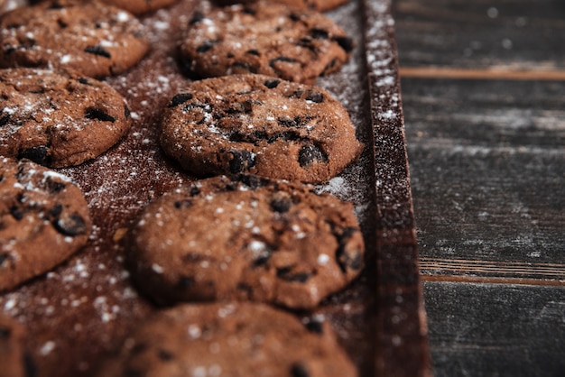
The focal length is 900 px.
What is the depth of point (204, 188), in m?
0.281
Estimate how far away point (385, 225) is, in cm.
27.1
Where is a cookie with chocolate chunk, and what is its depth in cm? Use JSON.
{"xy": [245, 243], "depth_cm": 26.1}
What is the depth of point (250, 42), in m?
0.345
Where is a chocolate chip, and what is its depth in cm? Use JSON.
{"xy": [347, 252], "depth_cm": 26.1}
